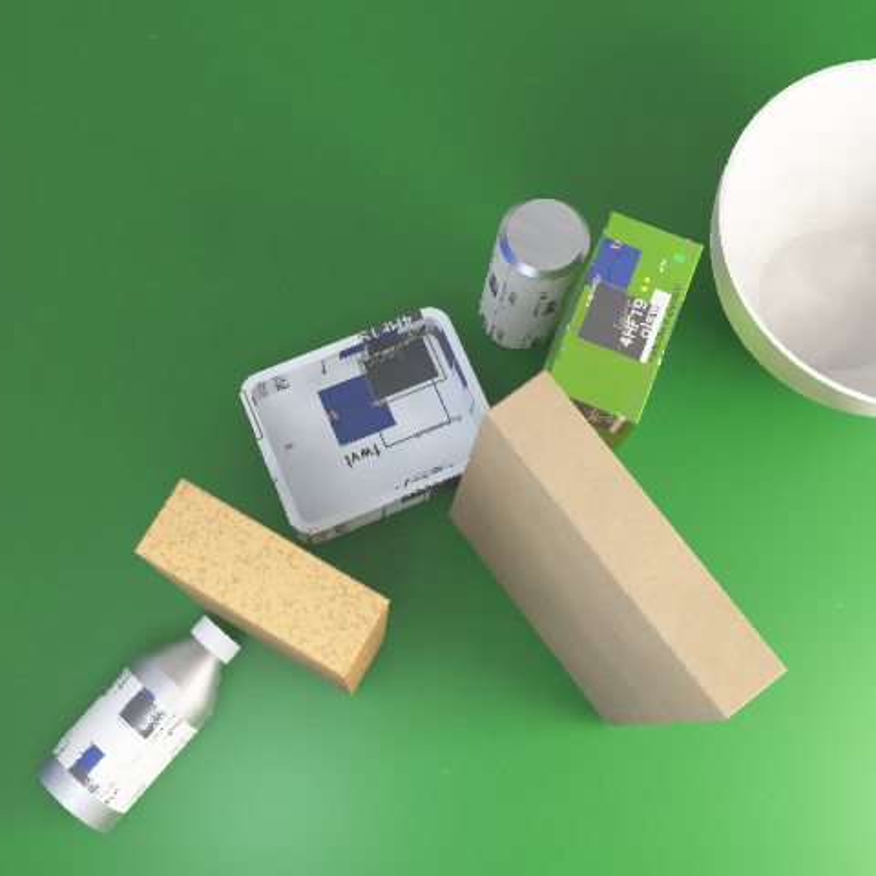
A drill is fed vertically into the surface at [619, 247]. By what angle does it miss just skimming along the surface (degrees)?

90

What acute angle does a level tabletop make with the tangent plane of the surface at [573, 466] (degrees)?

0

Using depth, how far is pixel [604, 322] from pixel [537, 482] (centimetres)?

12

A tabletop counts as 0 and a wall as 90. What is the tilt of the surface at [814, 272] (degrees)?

0

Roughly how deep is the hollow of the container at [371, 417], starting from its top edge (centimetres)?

3

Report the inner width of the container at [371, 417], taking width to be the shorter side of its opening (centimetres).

10

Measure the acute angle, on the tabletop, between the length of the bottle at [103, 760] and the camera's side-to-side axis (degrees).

50

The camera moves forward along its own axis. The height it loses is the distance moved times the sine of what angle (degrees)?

75

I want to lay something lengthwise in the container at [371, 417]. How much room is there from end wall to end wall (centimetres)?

13

